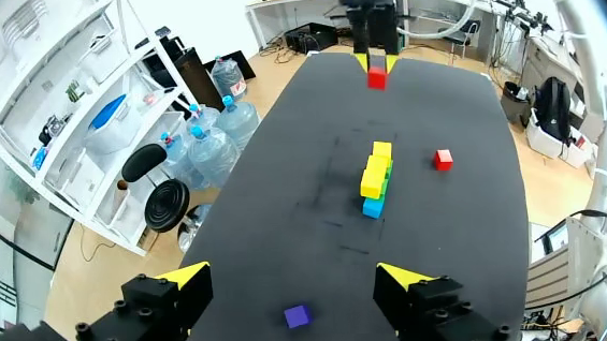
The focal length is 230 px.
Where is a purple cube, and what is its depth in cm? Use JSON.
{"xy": [297, 315], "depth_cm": 29.1}
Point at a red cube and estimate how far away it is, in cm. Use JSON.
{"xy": [443, 158], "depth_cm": 36.7}
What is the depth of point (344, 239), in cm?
37.0
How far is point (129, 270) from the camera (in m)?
1.300
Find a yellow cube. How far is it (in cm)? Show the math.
Pixel: (373, 178)
Opposite edges: (368, 197), (375, 169)
Apparent size = √((375 - 368)² + (197 - 169)²) = 29 px
Physical size ≈ 4.4 cm
Depth = focal length · physical size / apparent size = 230 · 4.4 / 29 = 34.9 cm
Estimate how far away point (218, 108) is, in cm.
191.1
